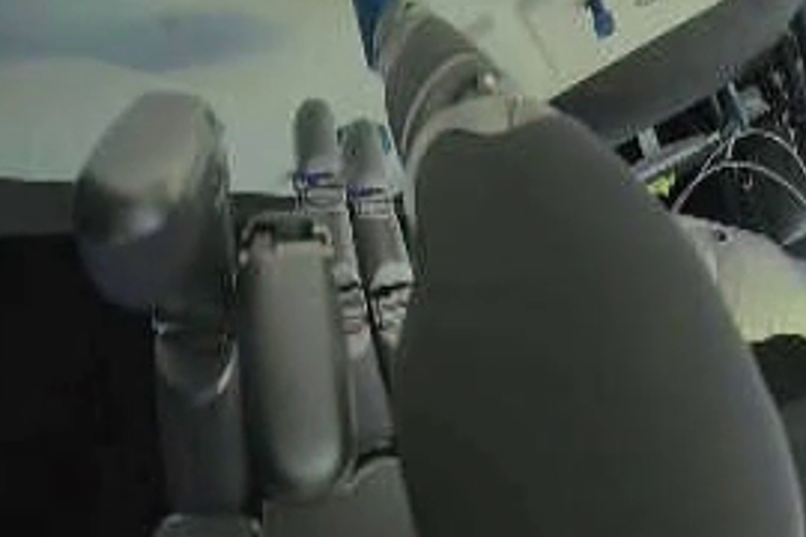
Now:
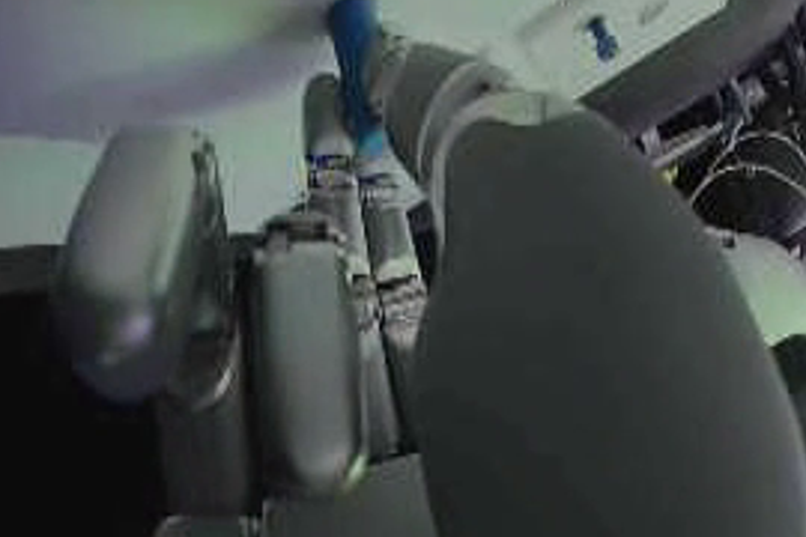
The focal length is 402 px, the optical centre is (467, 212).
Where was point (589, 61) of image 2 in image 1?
[588, 40]
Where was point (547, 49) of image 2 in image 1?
[546, 23]
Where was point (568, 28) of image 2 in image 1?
[568, 2]
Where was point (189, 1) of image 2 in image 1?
out of view
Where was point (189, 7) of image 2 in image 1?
out of view
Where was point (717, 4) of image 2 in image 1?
out of view
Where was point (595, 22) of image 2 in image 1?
out of view
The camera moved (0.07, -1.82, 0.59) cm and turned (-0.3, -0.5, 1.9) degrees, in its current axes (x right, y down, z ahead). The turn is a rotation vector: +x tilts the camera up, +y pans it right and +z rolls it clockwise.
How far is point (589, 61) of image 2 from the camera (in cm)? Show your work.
Match in image 1: (588, 40)
Lens distortion: too large to triangulate
Depth ~ 27.3 cm
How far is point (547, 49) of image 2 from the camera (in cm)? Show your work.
Match in image 1: (546, 23)
Lens distortion: too large to triangulate
Depth ~ 22.8 cm
